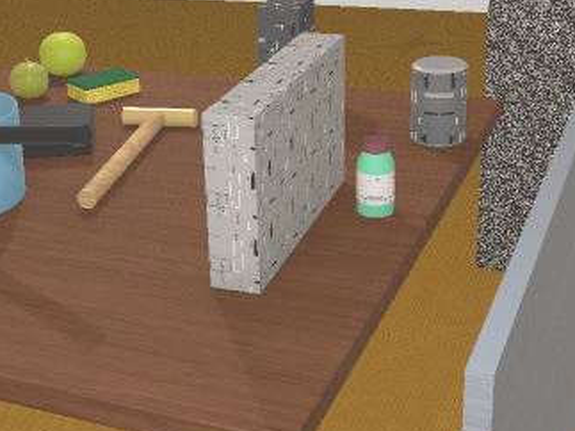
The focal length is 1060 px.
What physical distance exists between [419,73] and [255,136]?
0.475 metres

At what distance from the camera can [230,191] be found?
104.0cm

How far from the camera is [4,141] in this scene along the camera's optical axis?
3.948 feet

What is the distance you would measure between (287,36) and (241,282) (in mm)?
583

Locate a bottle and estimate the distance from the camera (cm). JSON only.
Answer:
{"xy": [376, 177], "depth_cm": 122.5}

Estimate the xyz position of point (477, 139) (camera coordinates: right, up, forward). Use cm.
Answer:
(26.2, 10.5, 148.3)

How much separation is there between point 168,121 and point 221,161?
0.539 metres

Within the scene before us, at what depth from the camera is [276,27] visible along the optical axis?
1.553 metres

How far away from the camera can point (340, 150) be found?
1320mm

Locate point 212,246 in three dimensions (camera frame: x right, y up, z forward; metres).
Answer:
(-0.076, -0.032, 1.072)

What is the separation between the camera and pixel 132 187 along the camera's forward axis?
134.5 cm

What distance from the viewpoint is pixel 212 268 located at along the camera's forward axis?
1082 mm

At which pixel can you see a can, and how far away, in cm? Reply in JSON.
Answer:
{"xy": [438, 100], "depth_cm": 142.2}

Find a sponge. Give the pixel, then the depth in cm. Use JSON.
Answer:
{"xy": [104, 86], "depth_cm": 167.5}

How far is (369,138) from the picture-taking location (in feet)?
4.050

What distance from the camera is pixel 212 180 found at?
104.1 centimetres
